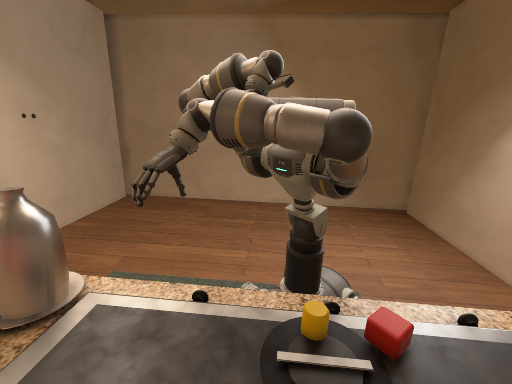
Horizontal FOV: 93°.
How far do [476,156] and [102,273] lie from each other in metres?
3.828

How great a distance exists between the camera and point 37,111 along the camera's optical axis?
2.573 m

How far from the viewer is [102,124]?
11.592ft

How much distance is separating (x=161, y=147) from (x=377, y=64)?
3.491m

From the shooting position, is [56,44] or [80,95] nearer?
[56,44]

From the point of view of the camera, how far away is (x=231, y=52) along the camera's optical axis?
3529 millimetres

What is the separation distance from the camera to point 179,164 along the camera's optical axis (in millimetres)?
4066

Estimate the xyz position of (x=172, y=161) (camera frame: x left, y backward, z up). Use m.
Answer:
(0.170, -0.493, 0.062)

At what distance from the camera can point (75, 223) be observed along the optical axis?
306.9 cm

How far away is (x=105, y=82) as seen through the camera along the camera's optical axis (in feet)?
11.641

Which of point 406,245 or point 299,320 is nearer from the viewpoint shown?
point 299,320

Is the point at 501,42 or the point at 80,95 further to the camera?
the point at 80,95

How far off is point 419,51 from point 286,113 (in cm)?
406.0

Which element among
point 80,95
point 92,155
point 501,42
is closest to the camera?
point 501,42

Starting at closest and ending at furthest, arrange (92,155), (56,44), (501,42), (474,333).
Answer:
1. (474,333)
2. (501,42)
3. (56,44)
4. (92,155)

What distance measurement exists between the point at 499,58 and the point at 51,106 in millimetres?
4675

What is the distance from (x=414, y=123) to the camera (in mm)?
3571

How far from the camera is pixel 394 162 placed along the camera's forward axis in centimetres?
374.8

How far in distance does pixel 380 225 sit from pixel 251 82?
327.1cm

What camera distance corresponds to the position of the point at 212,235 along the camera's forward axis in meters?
2.863

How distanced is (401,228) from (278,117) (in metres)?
3.451

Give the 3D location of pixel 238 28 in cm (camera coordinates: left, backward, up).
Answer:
(24.8, -343.7, 231.8)

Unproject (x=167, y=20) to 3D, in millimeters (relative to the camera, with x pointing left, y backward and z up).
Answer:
(1274, -3489, 2469)
